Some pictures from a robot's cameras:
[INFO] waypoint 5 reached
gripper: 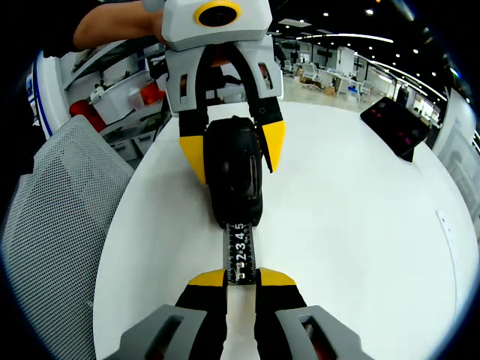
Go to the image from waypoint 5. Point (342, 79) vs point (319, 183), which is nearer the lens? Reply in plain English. Of the two, point (342, 79) and point (319, 183), the one nearest the camera is point (319, 183).
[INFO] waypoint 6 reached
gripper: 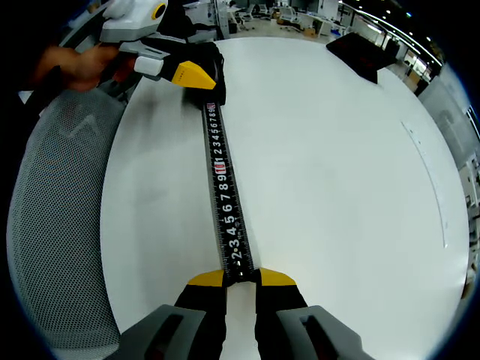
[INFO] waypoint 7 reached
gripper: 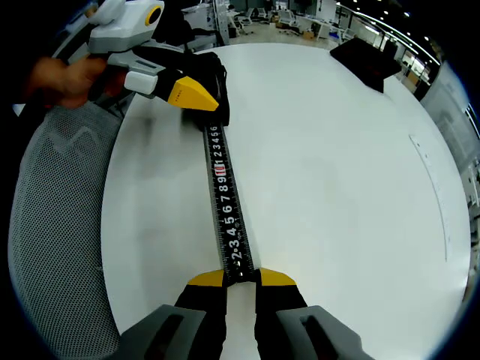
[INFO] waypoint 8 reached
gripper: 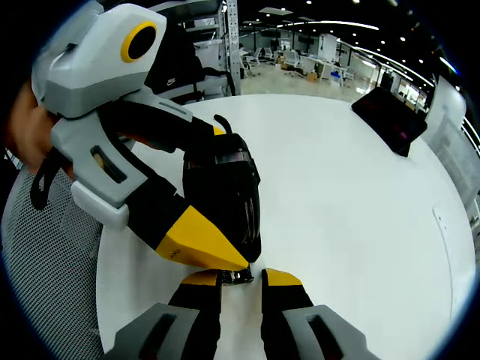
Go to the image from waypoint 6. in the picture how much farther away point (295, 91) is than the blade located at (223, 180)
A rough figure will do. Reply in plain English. The distance from the camera to point (295, 91) exceeds that to the blade located at (223, 180) by 7 cm.
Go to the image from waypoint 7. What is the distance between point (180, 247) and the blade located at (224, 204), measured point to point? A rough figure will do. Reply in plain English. Going straight from point (180, 247) to the blade located at (224, 204) covers 6 cm.
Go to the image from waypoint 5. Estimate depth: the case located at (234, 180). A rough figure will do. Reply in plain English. Measured from the camera, the case located at (234, 180) is 12 cm away.
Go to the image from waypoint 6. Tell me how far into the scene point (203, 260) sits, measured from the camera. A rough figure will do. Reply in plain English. The photo places point (203, 260) at a depth of 13 cm.
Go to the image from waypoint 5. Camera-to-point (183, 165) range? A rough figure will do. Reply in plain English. The distance between the camera and point (183, 165) comes out to 24 cm.
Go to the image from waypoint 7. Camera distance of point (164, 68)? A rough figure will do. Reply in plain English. The estimated depth of point (164, 68) from the camera is 11 cm.
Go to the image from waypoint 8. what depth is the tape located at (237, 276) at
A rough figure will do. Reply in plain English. The tape located at (237, 276) sits 12 cm from the camera.
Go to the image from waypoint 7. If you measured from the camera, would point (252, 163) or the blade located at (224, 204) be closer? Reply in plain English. Depth-wise, of point (252, 163) and the blade located at (224, 204), the nearer is the blade located at (224, 204).
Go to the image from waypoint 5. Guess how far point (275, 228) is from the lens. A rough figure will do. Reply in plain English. The distance between the lens and point (275, 228) is 16 cm.
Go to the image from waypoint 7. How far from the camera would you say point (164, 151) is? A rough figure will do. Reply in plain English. In camera coordinates, point (164, 151) has a depth of 18 cm.
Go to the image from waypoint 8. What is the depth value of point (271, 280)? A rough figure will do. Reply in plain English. Point (271, 280) appears at a camera distance of 8 cm.
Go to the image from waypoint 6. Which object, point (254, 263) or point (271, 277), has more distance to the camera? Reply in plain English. Of point (254, 263) and point (271, 277), the more distant from the viewpoint is point (254, 263).
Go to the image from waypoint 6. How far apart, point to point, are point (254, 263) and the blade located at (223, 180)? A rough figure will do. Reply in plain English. Straight-line distance, point (254, 263) to the blade located at (223, 180): 8 cm.
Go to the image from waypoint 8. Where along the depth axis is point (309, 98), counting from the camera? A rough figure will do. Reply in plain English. Point (309, 98) sits 36 cm from the camera.
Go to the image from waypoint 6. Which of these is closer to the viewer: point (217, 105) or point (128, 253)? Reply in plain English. The nearer to the camera, of point (217, 105) and point (128, 253), is point (128, 253).
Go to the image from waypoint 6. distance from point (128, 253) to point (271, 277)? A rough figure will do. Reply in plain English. The 3D distance between point (128, 253) and point (271, 277) comes to 15 cm.
